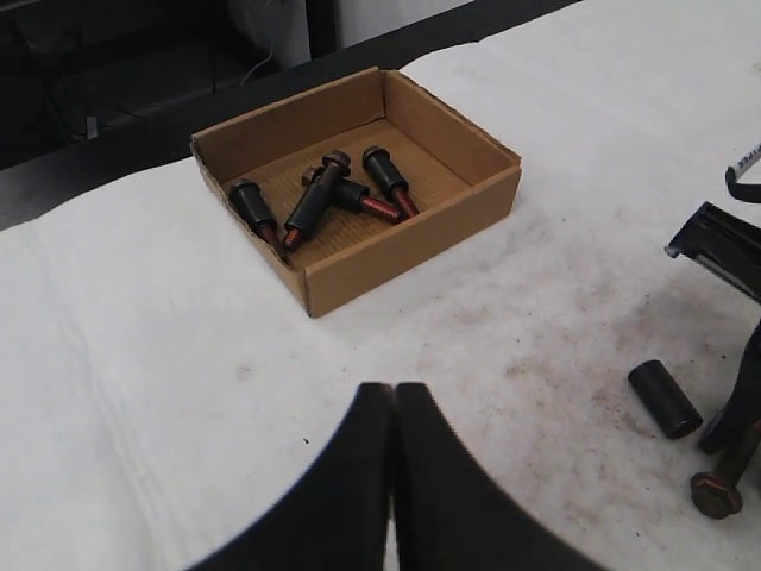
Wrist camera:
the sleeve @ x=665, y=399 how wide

Close to 1.8 cm.

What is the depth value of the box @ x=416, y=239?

The depth is 33.5 cm.

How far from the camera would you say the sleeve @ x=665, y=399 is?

Roughly 27.3 cm.

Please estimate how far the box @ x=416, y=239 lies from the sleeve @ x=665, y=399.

The distance is about 14.8 cm.

